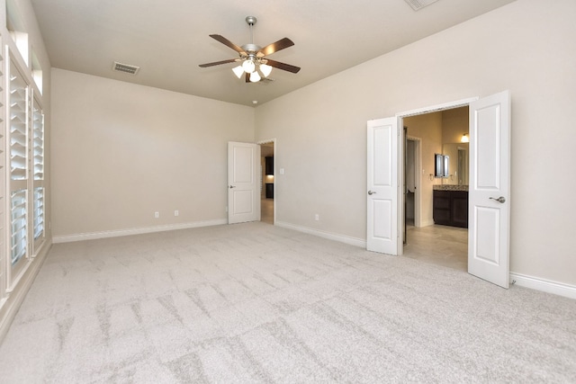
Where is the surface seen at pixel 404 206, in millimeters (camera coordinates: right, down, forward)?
(1924, 238, 4422)

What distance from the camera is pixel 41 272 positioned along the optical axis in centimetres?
314

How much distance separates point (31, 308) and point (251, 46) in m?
3.24

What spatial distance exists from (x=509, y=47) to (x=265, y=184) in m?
13.2

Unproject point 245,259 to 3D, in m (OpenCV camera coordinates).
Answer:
(-0.59, 0.93, 3.68)

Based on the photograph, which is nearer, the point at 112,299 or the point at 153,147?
the point at 112,299

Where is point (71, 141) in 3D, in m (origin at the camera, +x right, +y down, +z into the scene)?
(-3.82, -0.89, 4.73)

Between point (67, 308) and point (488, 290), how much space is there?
154 inches

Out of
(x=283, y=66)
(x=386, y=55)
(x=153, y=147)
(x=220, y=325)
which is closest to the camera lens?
(x=220, y=325)

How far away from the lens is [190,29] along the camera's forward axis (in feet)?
10.9

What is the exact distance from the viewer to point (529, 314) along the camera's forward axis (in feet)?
7.23

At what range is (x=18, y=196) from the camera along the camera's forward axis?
250 centimetres

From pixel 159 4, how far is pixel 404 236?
15.7ft

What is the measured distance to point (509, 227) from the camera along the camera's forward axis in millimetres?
2848

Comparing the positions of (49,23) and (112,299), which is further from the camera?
(49,23)

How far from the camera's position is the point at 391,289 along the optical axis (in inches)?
106

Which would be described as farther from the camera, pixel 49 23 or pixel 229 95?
pixel 229 95

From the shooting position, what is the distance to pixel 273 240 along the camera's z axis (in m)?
4.80

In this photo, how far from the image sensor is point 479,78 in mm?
3104

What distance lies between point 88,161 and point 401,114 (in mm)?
5395

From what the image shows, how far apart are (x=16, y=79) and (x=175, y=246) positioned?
2.82 metres

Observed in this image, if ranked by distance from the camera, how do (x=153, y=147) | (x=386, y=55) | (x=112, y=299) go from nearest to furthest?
(x=112, y=299)
(x=386, y=55)
(x=153, y=147)

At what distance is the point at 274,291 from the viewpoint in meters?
2.64
